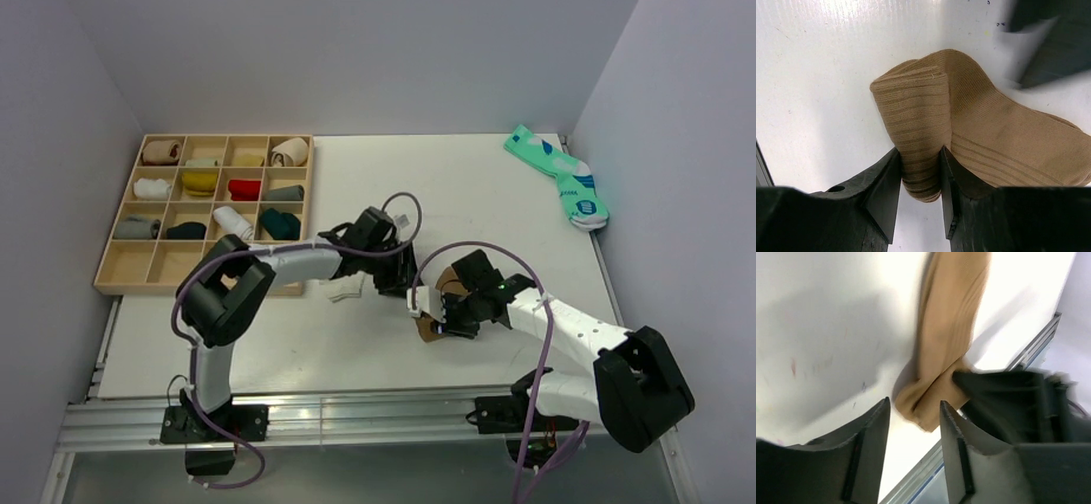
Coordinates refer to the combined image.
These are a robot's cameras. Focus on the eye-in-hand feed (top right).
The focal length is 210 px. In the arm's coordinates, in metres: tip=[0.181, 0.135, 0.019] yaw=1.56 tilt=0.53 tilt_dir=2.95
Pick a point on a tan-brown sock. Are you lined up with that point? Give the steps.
Tan-brown sock: at (991, 126)
Spot straight below the gripper: (920, 150)
Gap right in the picture ~ 0.054 m
Gap up in the picture ~ 0.015 m
Picture right, in the arm's axes = (cos(yaw), sin(yaw)) = (cos(1.56), sin(1.56)) = (0.011, 1.000)
Picture up, in the arm's axes = (-sin(yaw), cos(yaw)) = (-1.000, 0.011)
Move = gap right * picture right + gap up * picture up = 0.054 * (0.011, 1.000) + 0.015 * (-1.000, 0.011) = (-0.014, 0.054) m
New position = tip + move = (0.181, 0.135) + (-0.014, 0.054) = (0.167, 0.189) m
Distance to move = sqrt((-0.014)**2 + 0.054**2) = 0.056 m
Lined up (within 0.02 m)? 0.056 >= 0.02, so no
